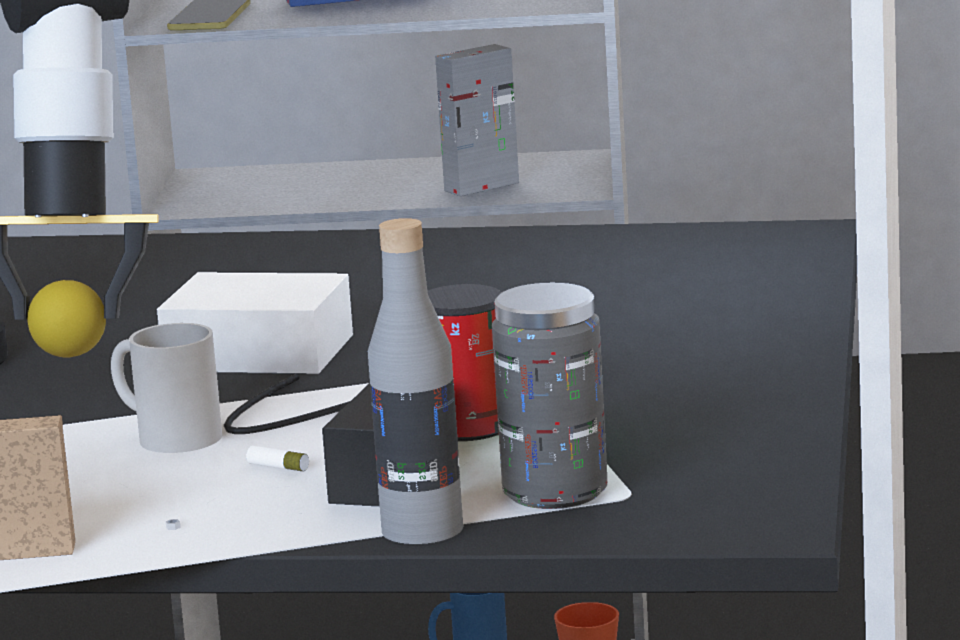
The vector from the battery near (278,458) to the box near (267,318) has a length of 0.8 feet.
The vector from the spot at pixel (365,505) to the bottle near (413,399) has a length of 0.5 feet.
The vector from the spot at pixel (523,452) to the spot at pixel (419,83) has a length of 9.7 feet.
The vector from the spot at pixel (421,430) to the spot at pixel (272,355) has a length of 1.5 feet.
The vector from the spot at pixel (435,599) to the spot at pixel (254,515) has a length of 6.8 feet.
